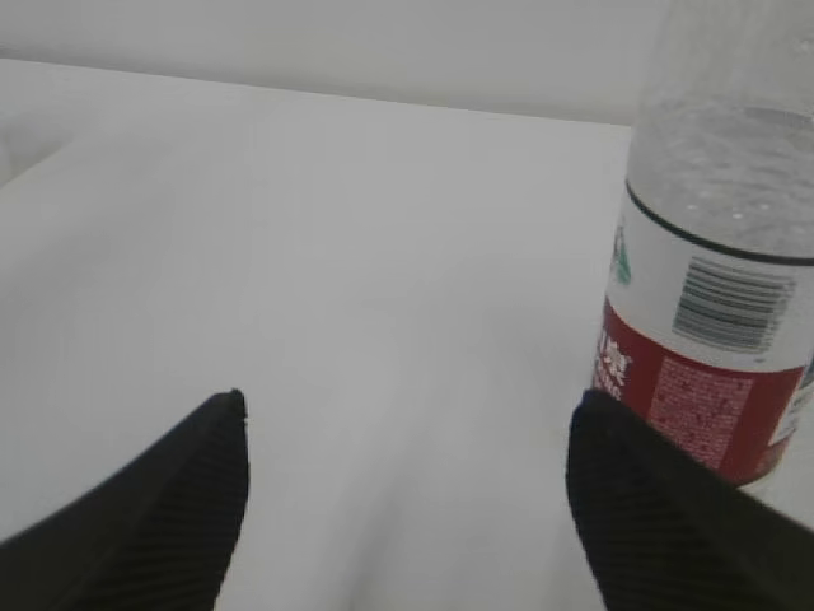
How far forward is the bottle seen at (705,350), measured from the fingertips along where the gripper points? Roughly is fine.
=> 4 cm
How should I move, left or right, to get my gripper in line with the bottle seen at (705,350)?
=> right
